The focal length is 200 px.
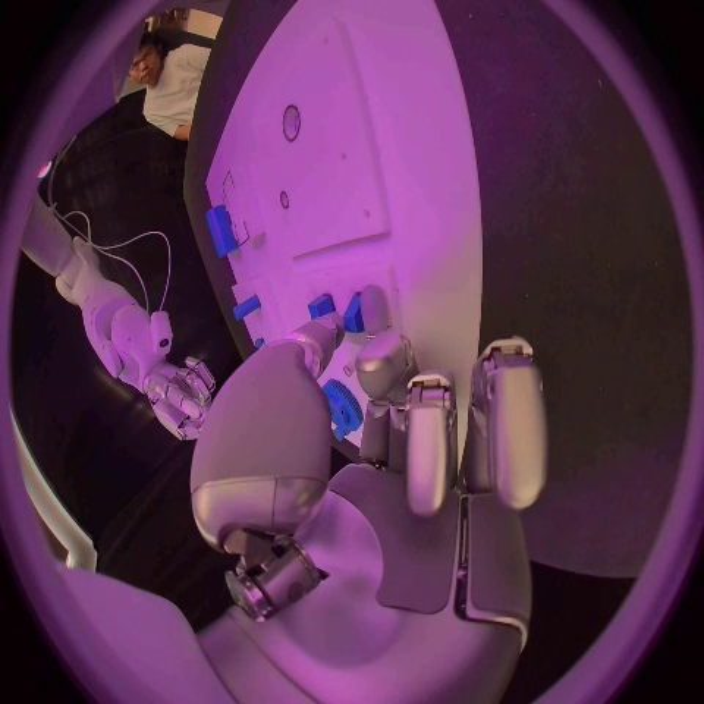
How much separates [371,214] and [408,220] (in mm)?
22

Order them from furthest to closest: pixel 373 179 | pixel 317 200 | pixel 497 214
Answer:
pixel 317 200 > pixel 373 179 > pixel 497 214

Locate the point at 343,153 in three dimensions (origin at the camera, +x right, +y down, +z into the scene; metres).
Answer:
(-0.007, -0.097, 0.098)

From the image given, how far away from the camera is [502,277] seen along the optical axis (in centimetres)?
8.6

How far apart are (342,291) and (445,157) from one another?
0.104 metres

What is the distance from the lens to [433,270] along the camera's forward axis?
108 millimetres

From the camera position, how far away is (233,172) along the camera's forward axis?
15.1 cm

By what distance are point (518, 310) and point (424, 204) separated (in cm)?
7.0

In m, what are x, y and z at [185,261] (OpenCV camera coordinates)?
(-0.834, -0.355, 0.724)

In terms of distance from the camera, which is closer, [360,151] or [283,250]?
[360,151]

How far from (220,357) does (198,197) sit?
83.4 centimetres

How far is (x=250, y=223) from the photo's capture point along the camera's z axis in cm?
18.0

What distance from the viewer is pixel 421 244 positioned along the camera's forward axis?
0.345 ft

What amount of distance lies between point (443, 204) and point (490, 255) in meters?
0.033

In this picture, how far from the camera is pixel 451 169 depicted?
0.251 feet

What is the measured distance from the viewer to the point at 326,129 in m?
0.096

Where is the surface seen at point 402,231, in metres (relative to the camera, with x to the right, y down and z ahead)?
(0.028, -0.058, 0.108)

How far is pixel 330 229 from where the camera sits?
13.1 cm

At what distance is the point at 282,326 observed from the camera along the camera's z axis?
0.263 metres

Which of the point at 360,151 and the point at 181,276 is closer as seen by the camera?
the point at 360,151

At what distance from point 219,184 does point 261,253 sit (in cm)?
13.8

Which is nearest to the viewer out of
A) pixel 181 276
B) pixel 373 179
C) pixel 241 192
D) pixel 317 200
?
pixel 373 179

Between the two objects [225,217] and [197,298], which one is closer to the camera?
[225,217]
